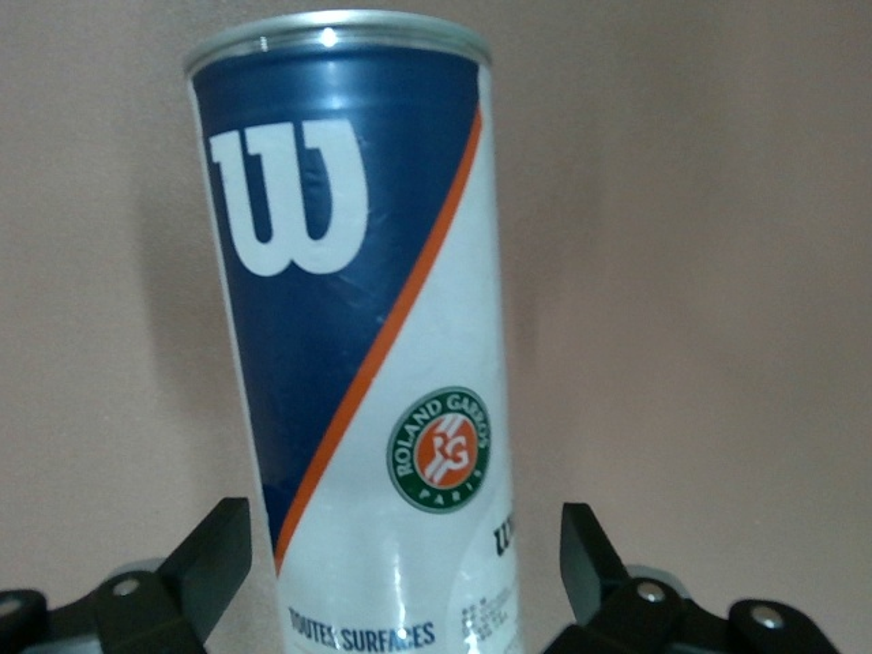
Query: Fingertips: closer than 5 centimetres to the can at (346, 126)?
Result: no
